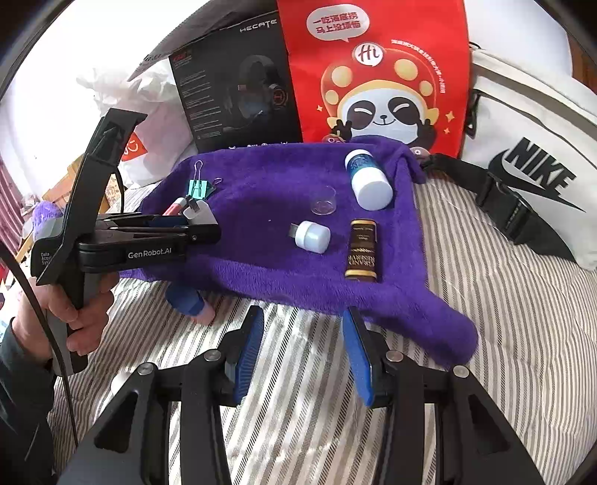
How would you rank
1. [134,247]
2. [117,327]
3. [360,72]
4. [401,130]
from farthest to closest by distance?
1. [401,130]
2. [360,72]
3. [117,327]
4. [134,247]

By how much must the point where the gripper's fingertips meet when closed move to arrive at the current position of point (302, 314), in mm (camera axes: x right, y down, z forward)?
(-2, 7, 32)

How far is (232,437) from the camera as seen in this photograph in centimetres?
10.6

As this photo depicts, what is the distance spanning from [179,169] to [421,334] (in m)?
0.379

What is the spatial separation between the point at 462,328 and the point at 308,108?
0.981ft

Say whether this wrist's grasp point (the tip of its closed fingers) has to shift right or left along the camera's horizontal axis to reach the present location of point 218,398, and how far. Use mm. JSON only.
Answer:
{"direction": "left", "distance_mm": 30}

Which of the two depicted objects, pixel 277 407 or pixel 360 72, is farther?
pixel 360 72

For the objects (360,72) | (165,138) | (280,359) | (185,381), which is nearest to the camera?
(185,381)

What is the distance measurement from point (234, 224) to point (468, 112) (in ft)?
1.061

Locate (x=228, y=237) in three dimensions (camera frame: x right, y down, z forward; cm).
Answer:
(-7.6, -1.6, 22.3)

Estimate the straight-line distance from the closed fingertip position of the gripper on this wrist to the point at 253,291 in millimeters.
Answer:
42

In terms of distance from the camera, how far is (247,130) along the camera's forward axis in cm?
32.5

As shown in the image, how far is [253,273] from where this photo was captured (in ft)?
0.475

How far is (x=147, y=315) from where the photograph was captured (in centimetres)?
17.8

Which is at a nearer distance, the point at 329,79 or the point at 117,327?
the point at 117,327

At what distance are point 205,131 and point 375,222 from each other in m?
0.335

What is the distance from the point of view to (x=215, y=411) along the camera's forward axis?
0.053 metres

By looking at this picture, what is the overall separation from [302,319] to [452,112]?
297 millimetres

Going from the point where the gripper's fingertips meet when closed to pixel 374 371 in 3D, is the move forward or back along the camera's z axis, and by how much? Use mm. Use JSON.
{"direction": "back", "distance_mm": 58}

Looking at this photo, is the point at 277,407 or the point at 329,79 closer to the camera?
the point at 277,407

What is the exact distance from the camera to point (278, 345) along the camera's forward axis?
148 mm

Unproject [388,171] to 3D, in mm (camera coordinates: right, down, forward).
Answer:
(97, -94, 240)

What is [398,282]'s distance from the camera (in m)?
0.127

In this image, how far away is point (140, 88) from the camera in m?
0.237

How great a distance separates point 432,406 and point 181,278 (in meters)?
0.214

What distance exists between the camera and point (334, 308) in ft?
0.457

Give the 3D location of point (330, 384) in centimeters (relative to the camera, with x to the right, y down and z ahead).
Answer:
(1.6, 8.1, 12.5)
